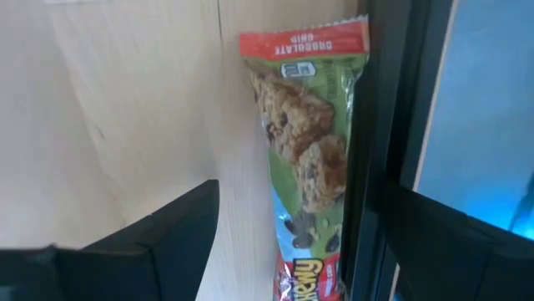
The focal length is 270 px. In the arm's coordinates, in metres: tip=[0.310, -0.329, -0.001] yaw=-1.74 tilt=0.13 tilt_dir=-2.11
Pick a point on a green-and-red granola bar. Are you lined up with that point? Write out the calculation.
Green-and-red granola bar: pixel (308, 167)
Going straight down, the gripper lands at: (293, 195)
Error right in the image ≈ 0.002 m
Error up in the image ≈ 0.019 m
Image right, in the arm's axes = (cos(yaw), sin(yaw)) = (cos(-1.74), sin(-1.74)) = (-0.168, -0.986)
Image up, in the arm's axes = (-sin(yaw), cos(yaw)) = (0.986, -0.168)
Move = error right * image right + error up * image up = 0.002 * (-0.168, -0.986) + 0.019 * (0.986, -0.168) = (0.018, -0.005) m
Goal = tip + move = (0.310, -0.329) + (0.018, -0.005) = (0.328, -0.334) m
Distance to move = sqrt(0.018^2 + (-0.005)^2) = 0.019 m
Lined up (within 0.02 m)? 0.019 < 0.02, so yes
